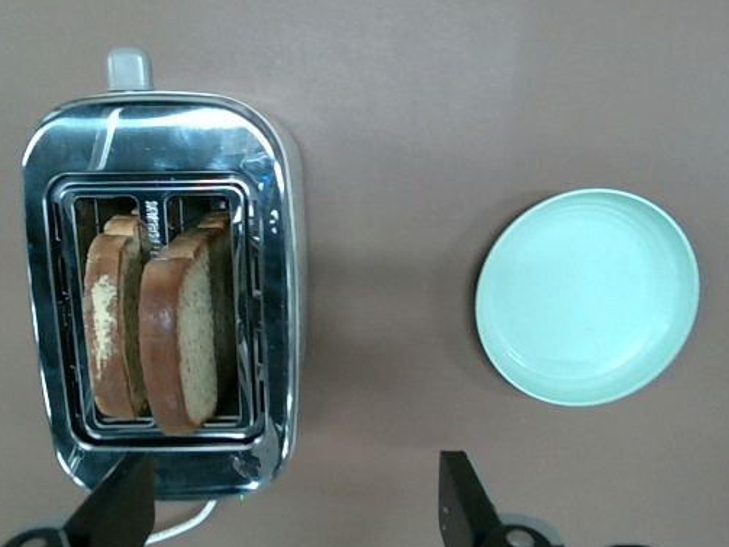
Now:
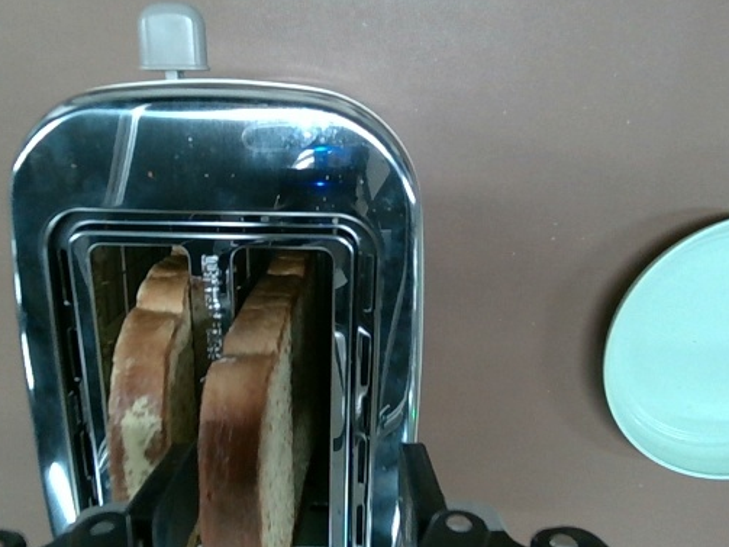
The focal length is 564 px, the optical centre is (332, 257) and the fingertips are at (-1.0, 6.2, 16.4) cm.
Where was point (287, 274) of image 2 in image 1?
[211, 227]
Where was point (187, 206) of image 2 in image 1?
[135, 169]
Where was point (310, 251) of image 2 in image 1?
[220, 203]
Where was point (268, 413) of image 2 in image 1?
[185, 292]
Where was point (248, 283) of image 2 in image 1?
[180, 226]
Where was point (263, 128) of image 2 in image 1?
[182, 119]
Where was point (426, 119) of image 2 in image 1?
[329, 130]
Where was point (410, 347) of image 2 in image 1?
[285, 261]
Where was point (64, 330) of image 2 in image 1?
[56, 258]
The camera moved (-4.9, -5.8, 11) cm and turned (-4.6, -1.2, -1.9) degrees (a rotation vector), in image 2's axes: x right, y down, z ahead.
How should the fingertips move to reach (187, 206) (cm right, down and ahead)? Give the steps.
Same point in image 1: (135, 169)
Lens distortion: small
Corrected for the turn = (135, 169) rotated by (4.6, 1.2, 1.9) degrees = (149, 116)
Shift in y = 116 - 206 = -90 px
Pixels from centre = 116 - 257 = -141 px
Depth = (focal length * move down - pixels from centre * move ahead) / shift = (564 * (-5.8) - (-141) * 11) / (-90) = (-3271.2 - (-1551)) / (-90) = -1720.2 / (-90) = 19.1 cm
Right of the camera = (x - centre x) * depth / focal length = (187 - 332) * 19.1 / 564 = -4.9 cm
Down from the camera = (y - centre y) * depth / focal length = (206 - 257) * 19.1 / 564 = -1.7 cm
From the fingertips = (right, down, depth) - fingertips = (-4.9, -1.7, 19.1) - (-1.0, 6.2, 16.4) = (-3.9, -7.9, 2.7) cm
Between the fingers? no
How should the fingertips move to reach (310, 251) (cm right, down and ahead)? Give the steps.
Same point in image 1: (220, 203)
Lens distortion: small
Corrected for the turn = (220, 203) rotated by (4.6, 1.2, 1.9) degrees = (234, 154)
Shift in y = 154 - 251 = -97 px
Pixels from centre = 154 - 257 = -103 px
Depth = (focal length * move down - pixels from centre * move ahead) / shift = (564 * (-5.8) - (-103) * 11) / (-97) = (-3271.2 - (-1133)) / (-97) = -2138.2 / (-97) = 22.0 cm
Right of the camera = (x - centre x) * depth / focal length = (310 - 332) * 22.0 / 564 = -0.9 cm
Down from the camera = (y - centre y) * depth / focal length = (251 - 257) * 22.0 / 564 = -0.2 cm
From the fingertips = (right, down, depth) - fingertips = (-0.9, -0.2, 22.0) - (-1.0, 6.2, 16.4) = (0.1, -6.4, 5.6) cm
Between the fingers? no
